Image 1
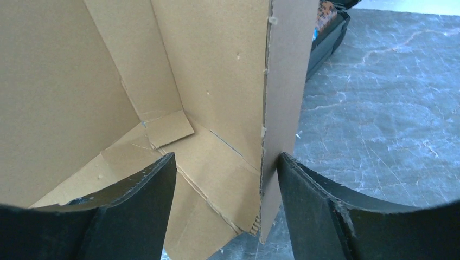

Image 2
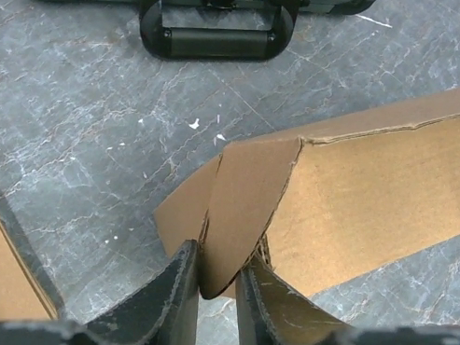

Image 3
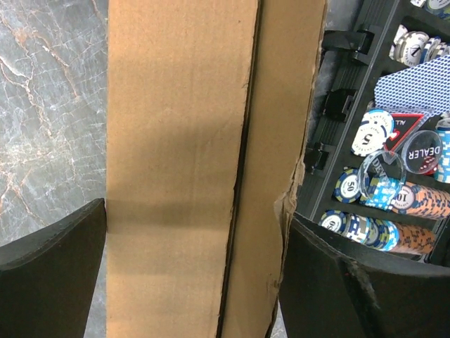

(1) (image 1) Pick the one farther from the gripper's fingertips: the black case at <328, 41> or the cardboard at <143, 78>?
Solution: the black case
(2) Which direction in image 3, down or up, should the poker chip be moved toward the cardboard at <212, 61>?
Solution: up
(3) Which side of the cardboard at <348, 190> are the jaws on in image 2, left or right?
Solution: left
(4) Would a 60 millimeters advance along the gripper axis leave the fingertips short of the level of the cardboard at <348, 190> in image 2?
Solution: no
